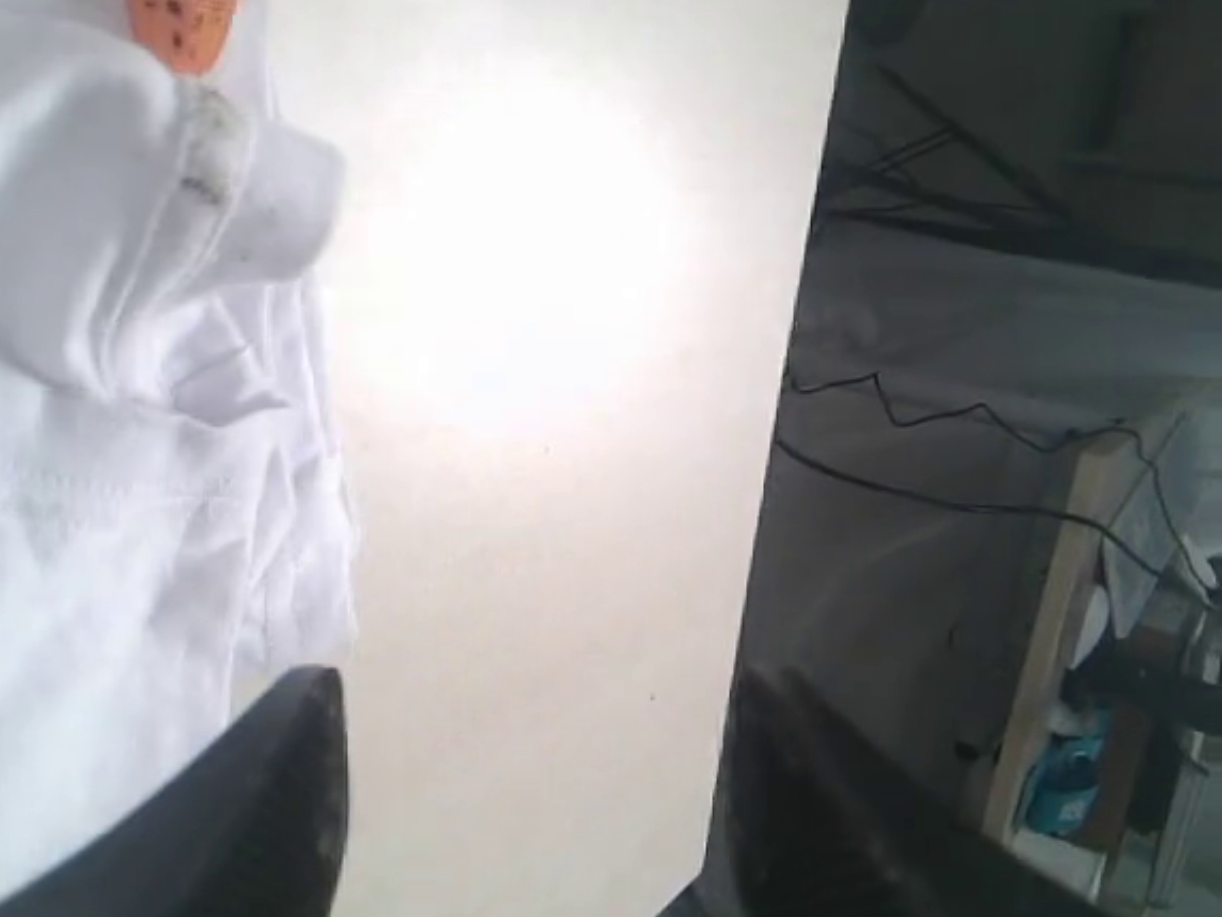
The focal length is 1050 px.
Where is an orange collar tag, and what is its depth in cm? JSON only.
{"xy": [180, 13], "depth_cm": 18.0}
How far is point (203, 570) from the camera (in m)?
0.216
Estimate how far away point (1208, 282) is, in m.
1.328
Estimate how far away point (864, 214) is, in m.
1.586
